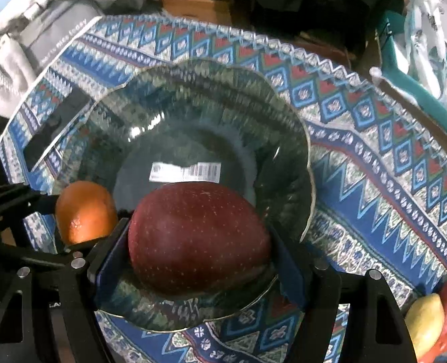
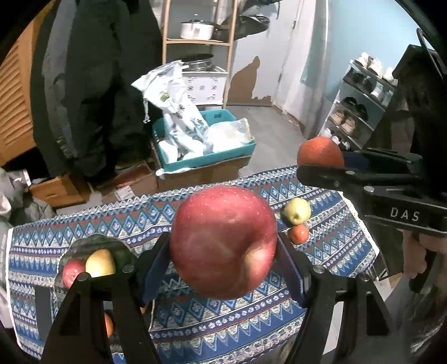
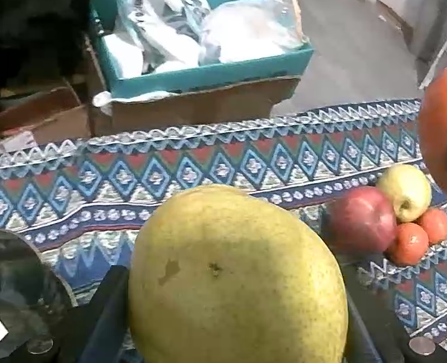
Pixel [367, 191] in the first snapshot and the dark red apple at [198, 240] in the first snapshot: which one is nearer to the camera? the dark red apple at [198, 240] in the first snapshot
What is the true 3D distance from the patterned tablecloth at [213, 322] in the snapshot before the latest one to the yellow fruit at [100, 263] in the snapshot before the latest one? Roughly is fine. 224mm
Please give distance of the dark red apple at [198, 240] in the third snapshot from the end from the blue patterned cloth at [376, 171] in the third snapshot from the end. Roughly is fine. 170mm
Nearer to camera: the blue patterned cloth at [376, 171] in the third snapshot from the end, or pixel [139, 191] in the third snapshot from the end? the blue patterned cloth at [376, 171] in the third snapshot from the end
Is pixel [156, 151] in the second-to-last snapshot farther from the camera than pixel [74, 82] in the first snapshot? yep
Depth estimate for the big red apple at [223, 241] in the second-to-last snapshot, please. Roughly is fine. 77mm
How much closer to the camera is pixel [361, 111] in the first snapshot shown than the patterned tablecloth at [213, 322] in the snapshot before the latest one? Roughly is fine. 75mm
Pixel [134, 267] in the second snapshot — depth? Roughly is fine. 70mm
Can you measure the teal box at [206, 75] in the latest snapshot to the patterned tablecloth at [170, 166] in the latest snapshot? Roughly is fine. 213mm
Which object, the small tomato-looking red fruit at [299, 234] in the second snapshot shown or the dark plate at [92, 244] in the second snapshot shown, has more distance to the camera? the small tomato-looking red fruit
